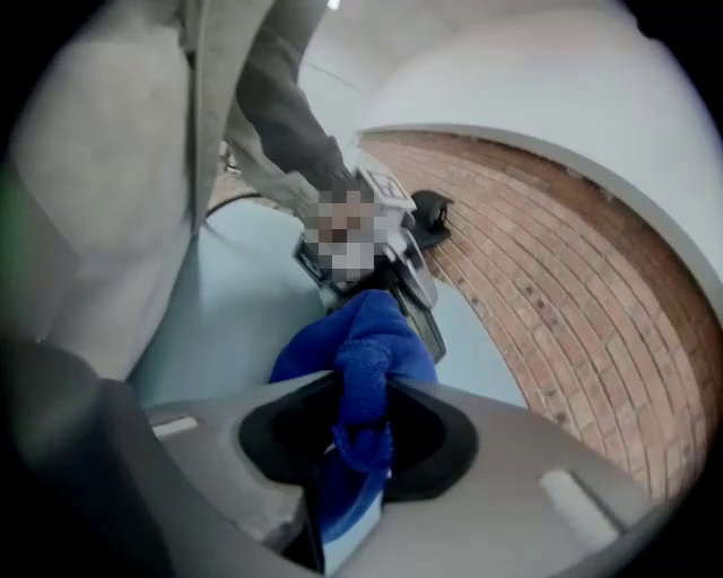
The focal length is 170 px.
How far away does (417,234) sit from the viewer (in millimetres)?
701

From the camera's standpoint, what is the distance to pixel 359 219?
0.159 metres

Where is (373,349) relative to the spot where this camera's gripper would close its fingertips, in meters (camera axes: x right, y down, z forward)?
(0.014, -0.017, -0.010)

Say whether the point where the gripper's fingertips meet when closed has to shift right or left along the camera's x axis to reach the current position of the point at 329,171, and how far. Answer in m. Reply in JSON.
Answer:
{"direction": "left", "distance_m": 0.022}

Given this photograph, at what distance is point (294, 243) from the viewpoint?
0.279m

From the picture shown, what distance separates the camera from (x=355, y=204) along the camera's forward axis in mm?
156

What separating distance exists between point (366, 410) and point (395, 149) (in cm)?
197.8

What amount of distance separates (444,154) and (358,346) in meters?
1.308

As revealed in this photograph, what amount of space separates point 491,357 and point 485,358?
62 mm

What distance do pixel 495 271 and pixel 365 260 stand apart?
2.118 ft

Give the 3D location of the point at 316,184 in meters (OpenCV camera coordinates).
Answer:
(-0.040, -0.090, 0.134)

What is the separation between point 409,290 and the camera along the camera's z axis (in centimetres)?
20.4

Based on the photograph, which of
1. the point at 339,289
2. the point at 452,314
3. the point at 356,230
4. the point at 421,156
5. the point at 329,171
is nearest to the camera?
the point at 329,171

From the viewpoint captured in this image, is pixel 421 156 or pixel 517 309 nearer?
pixel 517 309

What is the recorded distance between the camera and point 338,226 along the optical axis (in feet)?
0.513

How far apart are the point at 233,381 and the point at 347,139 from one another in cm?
348.6

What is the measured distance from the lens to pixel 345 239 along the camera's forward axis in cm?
16.0

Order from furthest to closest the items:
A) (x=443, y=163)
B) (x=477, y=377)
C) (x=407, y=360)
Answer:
1. (x=443, y=163)
2. (x=477, y=377)
3. (x=407, y=360)

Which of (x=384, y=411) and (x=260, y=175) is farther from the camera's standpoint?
(x=260, y=175)

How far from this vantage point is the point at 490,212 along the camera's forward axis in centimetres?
60.6

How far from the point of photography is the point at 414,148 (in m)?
1.161

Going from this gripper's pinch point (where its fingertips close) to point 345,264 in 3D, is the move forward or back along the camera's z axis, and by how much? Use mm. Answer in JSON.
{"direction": "forward", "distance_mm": 46}

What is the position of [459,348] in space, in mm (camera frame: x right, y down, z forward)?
(228, 143, 359)

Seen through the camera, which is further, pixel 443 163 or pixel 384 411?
pixel 443 163

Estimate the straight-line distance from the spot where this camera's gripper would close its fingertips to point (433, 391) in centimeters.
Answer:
5.3

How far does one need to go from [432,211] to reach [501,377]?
640 mm

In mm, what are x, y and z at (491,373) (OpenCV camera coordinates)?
(351, 232, 369)
